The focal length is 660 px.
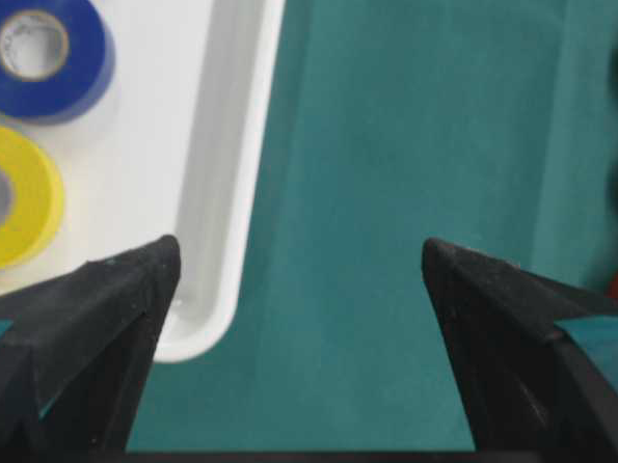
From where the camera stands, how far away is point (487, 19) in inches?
14.51

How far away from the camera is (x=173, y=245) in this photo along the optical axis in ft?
0.51

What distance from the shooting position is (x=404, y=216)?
361mm

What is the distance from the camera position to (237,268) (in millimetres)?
315

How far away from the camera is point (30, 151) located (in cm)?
33.2

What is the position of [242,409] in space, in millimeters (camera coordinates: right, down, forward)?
(-35, 95, 351)

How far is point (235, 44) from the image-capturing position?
35.7 cm

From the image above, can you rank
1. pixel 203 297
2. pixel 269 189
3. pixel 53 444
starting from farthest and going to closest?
1. pixel 269 189
2. pixel 203 297
3. pixel 53 444

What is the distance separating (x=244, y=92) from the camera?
1.077 feet

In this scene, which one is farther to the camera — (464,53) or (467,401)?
(464,53)

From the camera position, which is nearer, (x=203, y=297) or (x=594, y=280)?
(x=203, y=297)

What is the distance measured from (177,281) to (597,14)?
31.8 cm

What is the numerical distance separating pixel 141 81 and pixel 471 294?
0.906ft

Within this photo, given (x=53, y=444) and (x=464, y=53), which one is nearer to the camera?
(x=53, y=444)

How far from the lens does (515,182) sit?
0.36 meters

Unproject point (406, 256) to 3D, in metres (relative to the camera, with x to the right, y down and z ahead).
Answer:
(0.053, 0.014, 0.360)

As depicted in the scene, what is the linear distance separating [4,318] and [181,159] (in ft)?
0.84

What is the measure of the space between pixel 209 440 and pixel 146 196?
0.440 feet

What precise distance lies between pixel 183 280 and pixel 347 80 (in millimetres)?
141

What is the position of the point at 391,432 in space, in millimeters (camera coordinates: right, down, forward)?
(44, 107, 354)

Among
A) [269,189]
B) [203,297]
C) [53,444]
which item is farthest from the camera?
[269,189]

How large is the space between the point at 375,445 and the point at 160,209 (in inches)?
6.73

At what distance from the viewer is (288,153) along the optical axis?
1.181 feet
